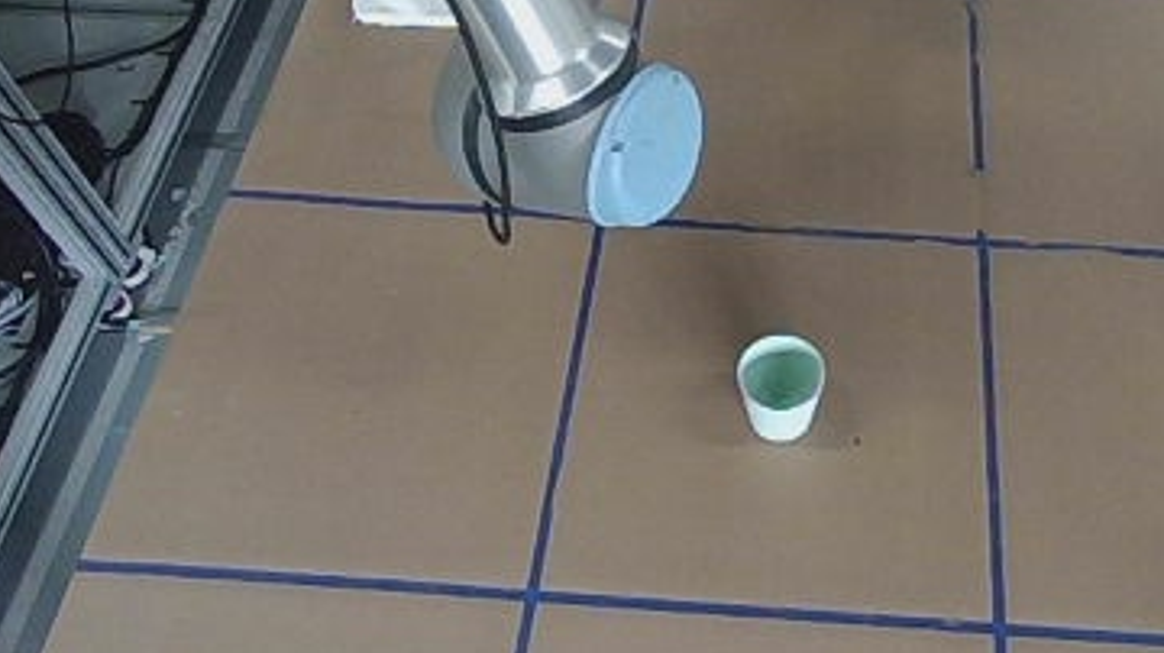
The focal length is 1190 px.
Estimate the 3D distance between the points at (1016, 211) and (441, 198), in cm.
60.9
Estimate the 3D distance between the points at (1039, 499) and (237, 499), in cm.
72.0
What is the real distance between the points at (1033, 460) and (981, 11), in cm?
59.4
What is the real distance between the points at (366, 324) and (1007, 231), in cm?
65.6
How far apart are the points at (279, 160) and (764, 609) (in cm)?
72.1
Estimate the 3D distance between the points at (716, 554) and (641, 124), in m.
0.418
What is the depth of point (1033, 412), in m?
1.122
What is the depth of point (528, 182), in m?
0.863
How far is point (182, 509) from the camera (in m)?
1.064
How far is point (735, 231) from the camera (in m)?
1.242
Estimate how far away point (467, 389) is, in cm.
113.8
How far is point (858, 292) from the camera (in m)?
1.198
